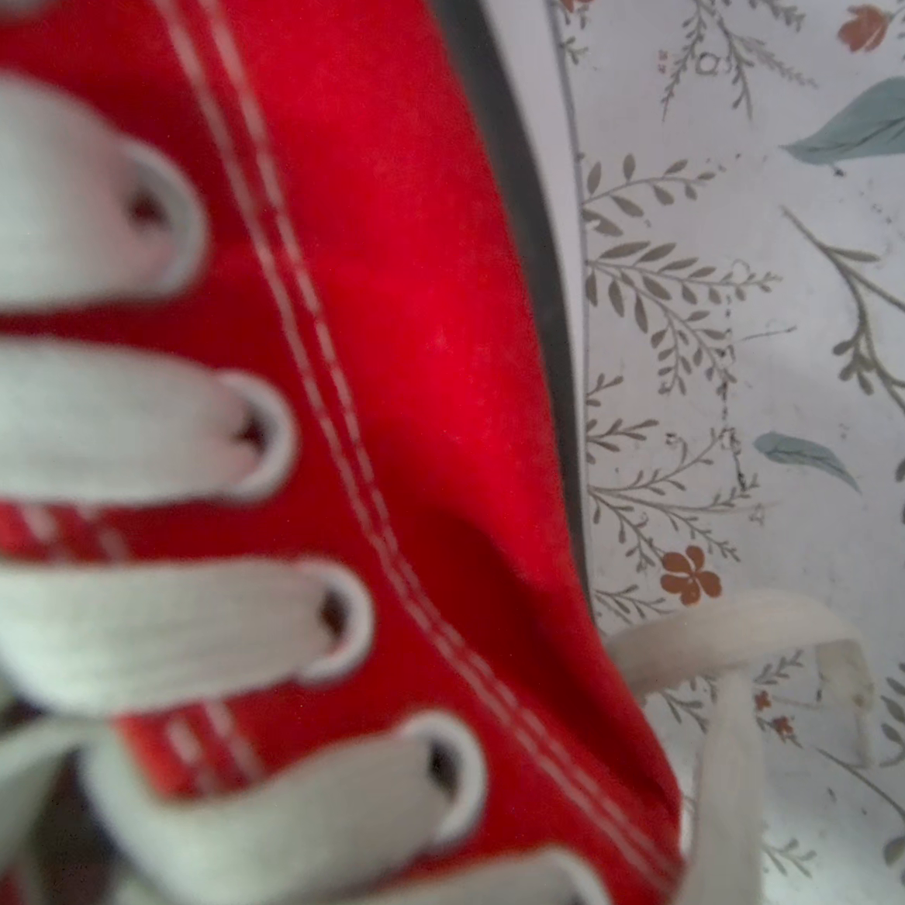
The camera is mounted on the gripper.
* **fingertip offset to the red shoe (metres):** left: 0.027, up: 0.077 and back: 0.009
